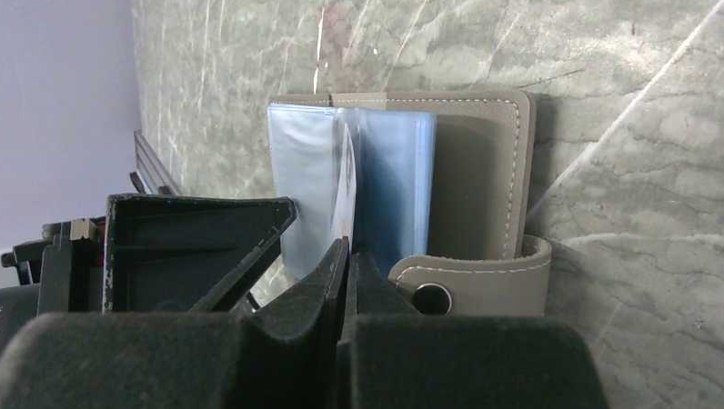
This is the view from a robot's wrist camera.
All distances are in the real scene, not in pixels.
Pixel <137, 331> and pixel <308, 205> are 166 mm apart.
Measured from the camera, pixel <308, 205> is 198 mm away.
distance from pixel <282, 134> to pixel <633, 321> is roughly 160 mm
